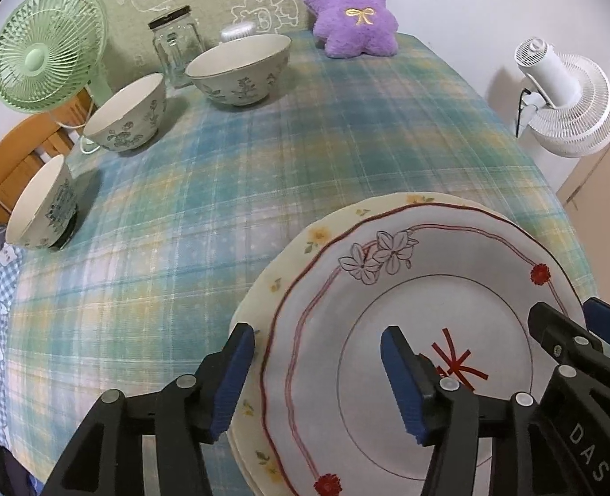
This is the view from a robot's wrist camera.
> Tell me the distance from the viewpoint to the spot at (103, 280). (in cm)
20
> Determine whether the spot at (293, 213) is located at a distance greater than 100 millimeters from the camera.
Yes
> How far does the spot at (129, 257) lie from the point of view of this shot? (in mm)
209
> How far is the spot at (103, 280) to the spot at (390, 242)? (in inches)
10
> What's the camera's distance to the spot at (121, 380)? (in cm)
16
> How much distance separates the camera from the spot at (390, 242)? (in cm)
13
